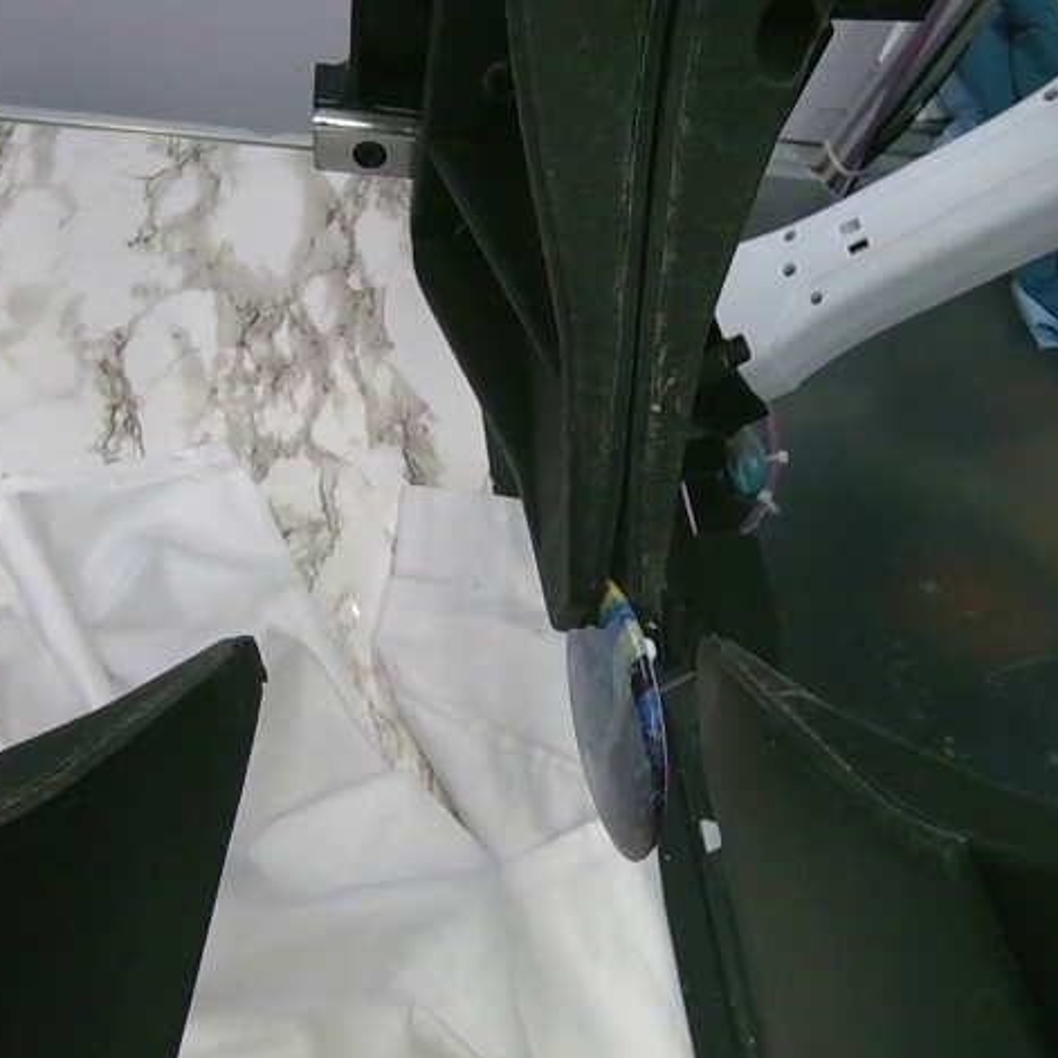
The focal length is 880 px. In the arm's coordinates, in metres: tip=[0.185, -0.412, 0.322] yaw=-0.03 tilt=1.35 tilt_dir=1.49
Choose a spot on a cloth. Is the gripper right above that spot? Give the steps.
Cloth: at (394, 937)
Going straight down, the gripper lands at: (351, 866)
Gap right in the image ~ 0.016 m
Gap up in the image ~ -0.032 m
Image right, in the arm's axes = (cos(yaw), sin(yaw)) = (cos(-0.03), sin(-0.03)) = (1.000, -0.030)
Image up, in the arm's axes = (-sin(yaw), cos(yaw)) = (0.030, 1.000)
Move = gap right * image right + gap up * image up = 0.016 * (1.000, -0.030) + (-0.032) * (0.030, 1.000) = (0.015, -0.032) m
Goal = tip + move = (0.185, -0.412) + (0.015, -0.032) = (0.200, -0.444) m
Distance to move = sqrt(0.015**2 + (-0.032)**2) = 0.035 m
Lined up (within 0.02 m)? 0.035 >= 0.02, so no
